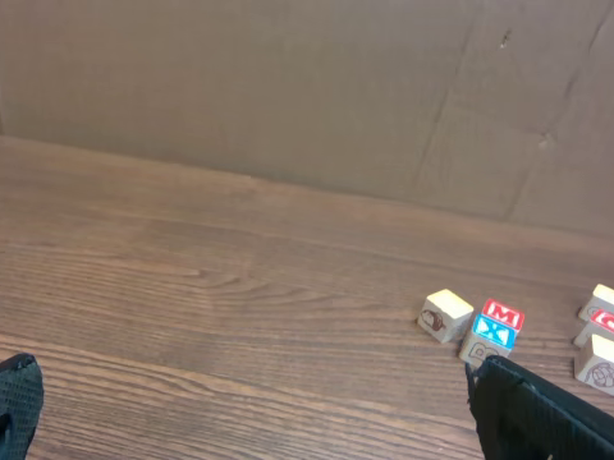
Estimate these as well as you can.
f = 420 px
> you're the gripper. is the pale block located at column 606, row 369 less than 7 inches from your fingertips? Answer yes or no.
No
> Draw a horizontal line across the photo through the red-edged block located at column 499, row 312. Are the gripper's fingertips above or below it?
Below
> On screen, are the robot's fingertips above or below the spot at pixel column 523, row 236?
Below
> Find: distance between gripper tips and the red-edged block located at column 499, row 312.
0.339 meters
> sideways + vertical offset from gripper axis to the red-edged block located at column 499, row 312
0.213 meters right, 0.147 meters down
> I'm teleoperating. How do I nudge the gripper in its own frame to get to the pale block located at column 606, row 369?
0.280 meters right, 0.169 meters down, 0.173 meters forward
